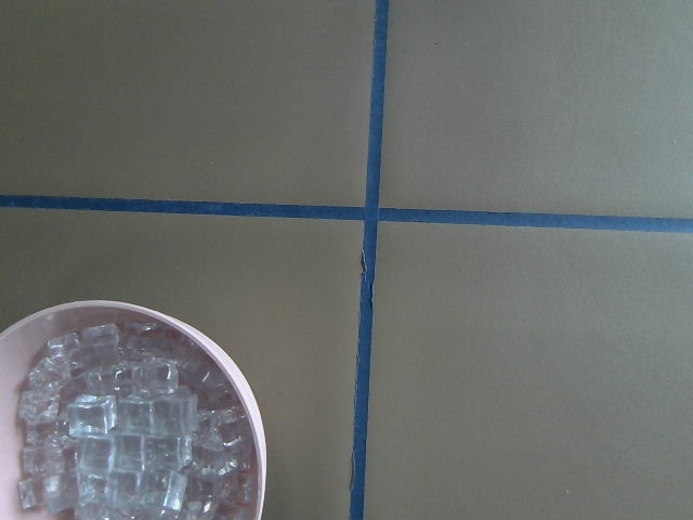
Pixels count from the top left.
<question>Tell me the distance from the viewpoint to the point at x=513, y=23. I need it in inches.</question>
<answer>15.0 inches</answer>
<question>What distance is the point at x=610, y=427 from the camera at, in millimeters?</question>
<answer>366 millimeters</answer>
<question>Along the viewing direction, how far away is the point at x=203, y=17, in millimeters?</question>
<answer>400 millimeters</answer>
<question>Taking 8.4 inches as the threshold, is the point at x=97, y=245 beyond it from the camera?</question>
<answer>Yes</answer>
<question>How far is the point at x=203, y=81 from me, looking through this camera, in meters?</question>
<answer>0.398 meters</answer>
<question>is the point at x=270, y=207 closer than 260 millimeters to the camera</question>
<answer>No</answer>
